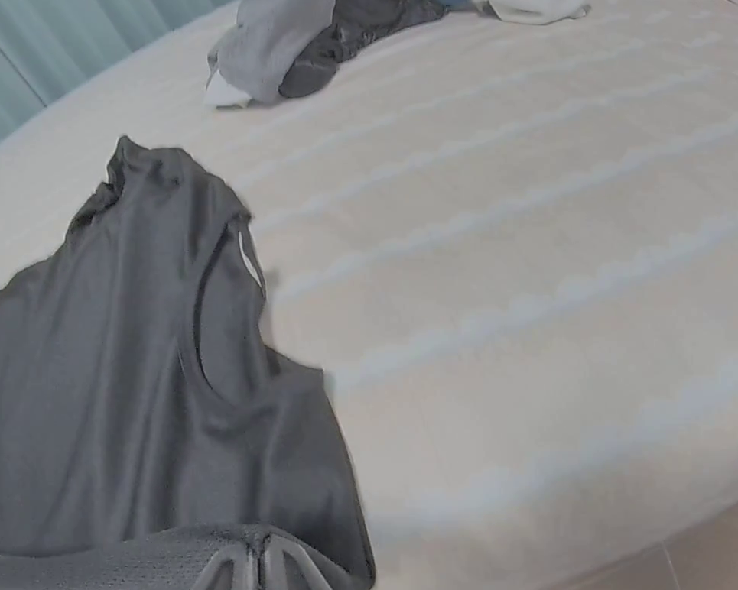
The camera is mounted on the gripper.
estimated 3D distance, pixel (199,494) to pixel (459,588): 137 millimeters
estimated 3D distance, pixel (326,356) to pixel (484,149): 206 millimeters
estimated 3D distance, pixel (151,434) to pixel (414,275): 185 millimeters
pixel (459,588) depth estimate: 161 millimeters
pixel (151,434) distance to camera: 199 millimeters
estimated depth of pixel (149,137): 495 millimeters
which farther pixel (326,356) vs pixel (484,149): pixel (484,149)
